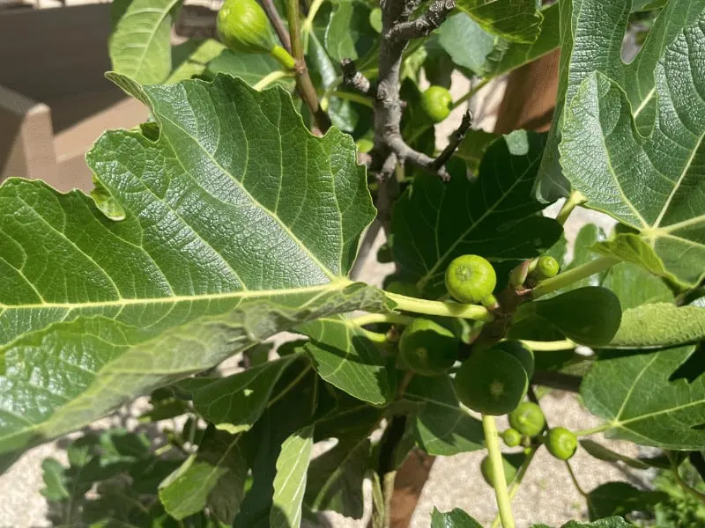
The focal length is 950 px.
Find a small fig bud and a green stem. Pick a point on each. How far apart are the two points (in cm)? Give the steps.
Small fig bud: at (471, 279), depth ~ 39.1 cm
Green stem: at (440, 308), depth ~ 40.4 cm
Offset across the image ~ 1.7 cm
Depth offset = 40.4 - 39.1 = 1.3 cm
Total distance = sqrt(offset across the image**2 + depth offset**2) = sqrt(1.7**2 + 1.3**2) = 2.1 cm
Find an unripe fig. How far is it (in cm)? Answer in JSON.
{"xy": [491, 382], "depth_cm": 41.0}
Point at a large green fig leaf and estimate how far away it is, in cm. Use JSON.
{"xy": [472, 214], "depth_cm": 46.7}
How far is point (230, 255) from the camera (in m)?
0.40
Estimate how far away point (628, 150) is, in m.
0.38
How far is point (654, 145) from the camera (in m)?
0.38
